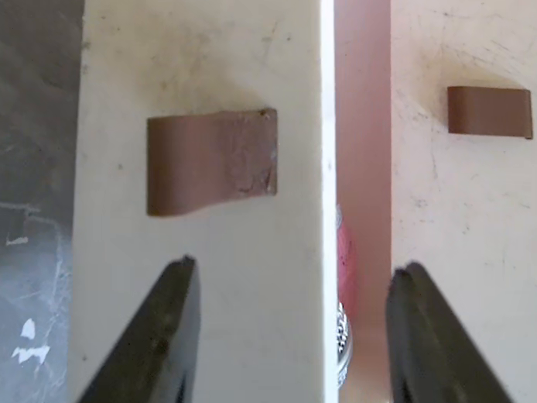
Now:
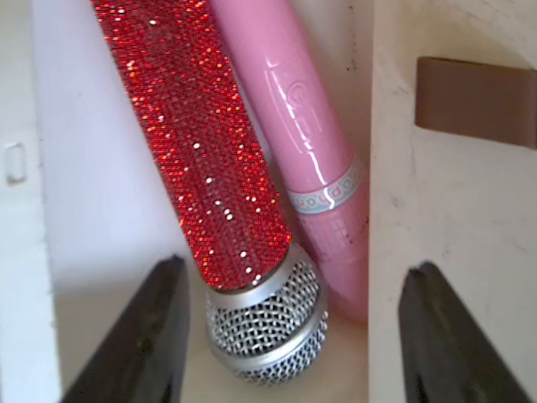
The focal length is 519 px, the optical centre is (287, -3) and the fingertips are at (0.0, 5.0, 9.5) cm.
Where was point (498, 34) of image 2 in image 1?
[499, 69]
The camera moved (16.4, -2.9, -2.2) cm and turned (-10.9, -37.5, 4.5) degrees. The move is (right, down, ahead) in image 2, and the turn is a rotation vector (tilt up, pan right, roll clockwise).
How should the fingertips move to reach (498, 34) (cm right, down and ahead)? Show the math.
In image 1: (499, 69)
Lens distortion: small
With the camera's turn undone = (499, 69) rotated by (10.9, 37.5, -4.5) degrees = (1176, -69)
Disparity in x = 1176 − 498 = 678 px
Pixels from centre = 1176 − 287 = 889 px
Depth = (focal length × move right − pixels from centre × move ahead) / disparity = (519 × 16.4 − 889 × (-2.2)) / 678 = (8511.6 − (-1955.8)) / 678 = 10467.4 / 678 = 15.4 cm
Right of the camera = (x − centre x) × depth / focal length = (498 − 287) × 15.4 / 519 = 6.3 cm
Down from the camera = (y − centre y) × depth / focal length = (34 − (-3)) × 15.4 / 519 = 1.1 cm
From the fingertips = (right, down, depth) − fingertips = (6.3, 1.1, 15.4) − (0.0, 5.0, 9.5) = (6.3, -3.9, 5.9) cm
Between the fingers? no
